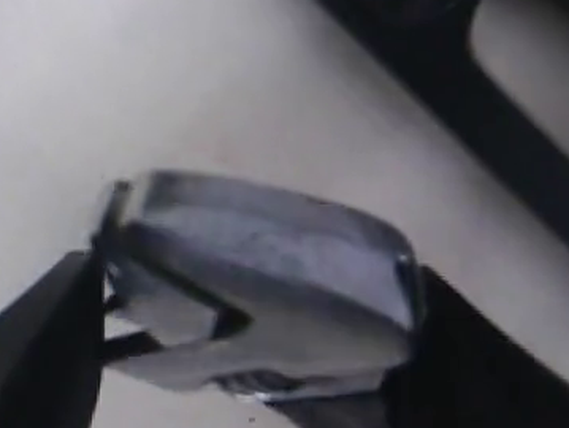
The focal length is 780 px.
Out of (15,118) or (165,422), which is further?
(165,422)

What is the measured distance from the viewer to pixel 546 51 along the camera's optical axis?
19.9 cm

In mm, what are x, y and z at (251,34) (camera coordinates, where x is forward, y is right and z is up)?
(191, -8, 45)

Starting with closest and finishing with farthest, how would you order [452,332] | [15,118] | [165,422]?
[452,332] → [15,118] → [165,422]

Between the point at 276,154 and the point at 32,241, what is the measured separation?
68 millimetres

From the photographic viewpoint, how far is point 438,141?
204 millimetres

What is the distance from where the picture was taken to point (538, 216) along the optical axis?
0.185 m

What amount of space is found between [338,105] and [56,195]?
0.251 ft

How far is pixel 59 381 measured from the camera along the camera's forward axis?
3.75 inches

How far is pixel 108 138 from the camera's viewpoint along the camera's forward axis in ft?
0.643

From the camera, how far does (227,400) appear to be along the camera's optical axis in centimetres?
22.1

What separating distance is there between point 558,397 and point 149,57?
0.135 metres

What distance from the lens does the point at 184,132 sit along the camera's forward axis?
7.77 inches

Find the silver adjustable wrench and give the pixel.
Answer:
[262, 279]

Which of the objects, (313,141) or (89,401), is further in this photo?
(313,141)

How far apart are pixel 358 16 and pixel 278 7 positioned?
0.033 m

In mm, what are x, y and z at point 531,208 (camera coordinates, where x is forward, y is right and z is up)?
(184, 56, 2)

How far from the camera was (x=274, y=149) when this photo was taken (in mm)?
201
